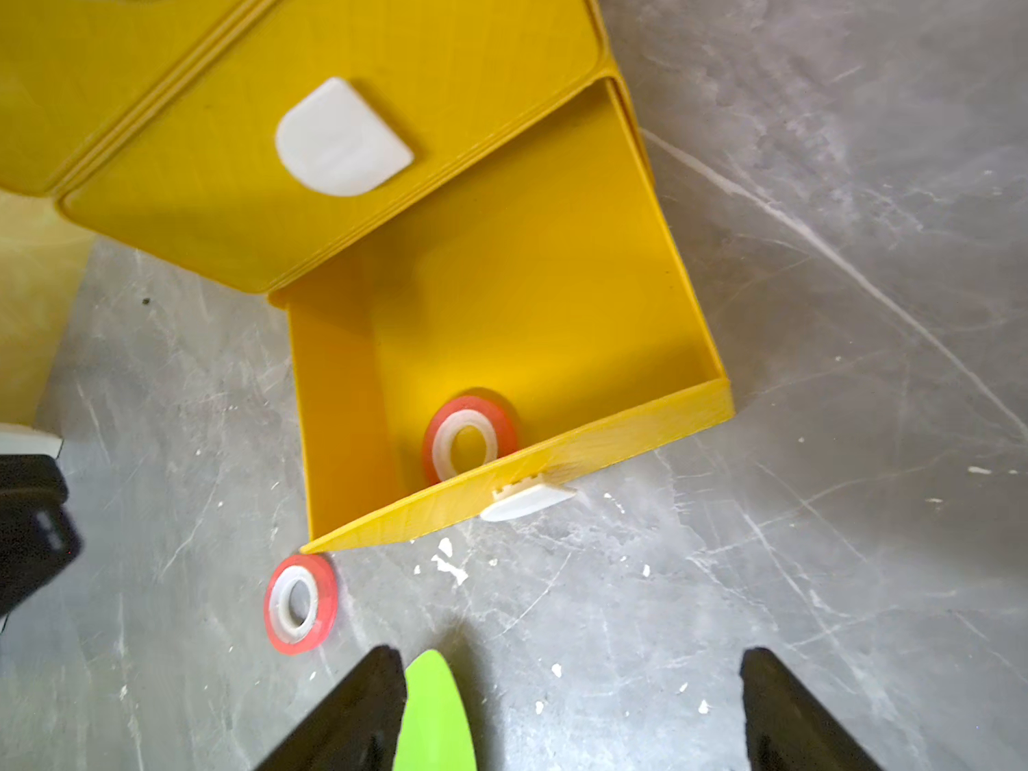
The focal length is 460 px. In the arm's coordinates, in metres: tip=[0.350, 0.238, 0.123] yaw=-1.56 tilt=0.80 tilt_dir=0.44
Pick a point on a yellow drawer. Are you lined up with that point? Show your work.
Yellow drawer: pixel (518, 290)
Going straight down, the gripper lands at: (668, 602)
Error right in the picture ~ -0.072 m
Error up in the picture ~ 0.146 m
Picture right, in the arm's axes = (cos(yaw), sin(yaw)) = (cos(-1.56), sin(-1.56)) = (0.011, -1.000)
Picture up, in the arm's axes = (-sin(yaw), cos(yaw)) = (1.000, 0.011)
Move = error right * picture right + error up * picture up = -0.072 * (0.011, -1.000) + 0.146 * (1.000, 0.011) = (0.145, 0.074) m
Target = tip + move = (0.350, 0.238) + (0.145, 0.074) = (0.495, 0.312) m
Distance to move = sqrt(0.145**2 + 0.074**2) = 0.163 m
Lined up (within 0.02 m)? 0.163 >= 0.02, so no
